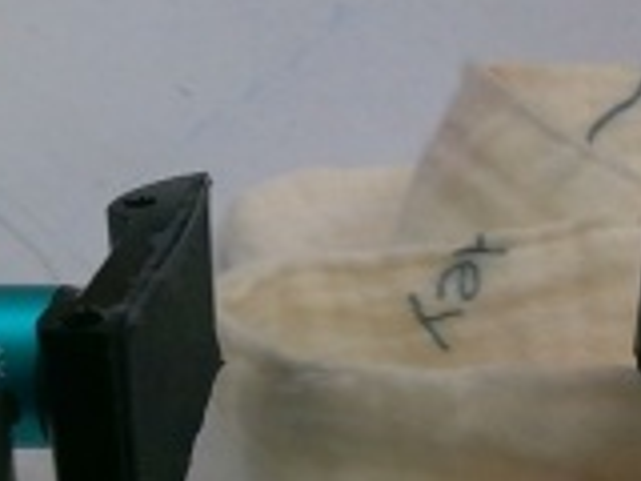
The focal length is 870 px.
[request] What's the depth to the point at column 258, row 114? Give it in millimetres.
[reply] 231 mm.
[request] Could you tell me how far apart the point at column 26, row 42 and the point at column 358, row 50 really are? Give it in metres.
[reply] 0.093 m.
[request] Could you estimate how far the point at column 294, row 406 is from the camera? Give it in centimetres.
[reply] 9.8 cm.
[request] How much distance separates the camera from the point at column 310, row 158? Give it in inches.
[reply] 8.8 in.
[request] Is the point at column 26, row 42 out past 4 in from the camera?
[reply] Yep.
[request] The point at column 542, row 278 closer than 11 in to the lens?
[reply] Yep.
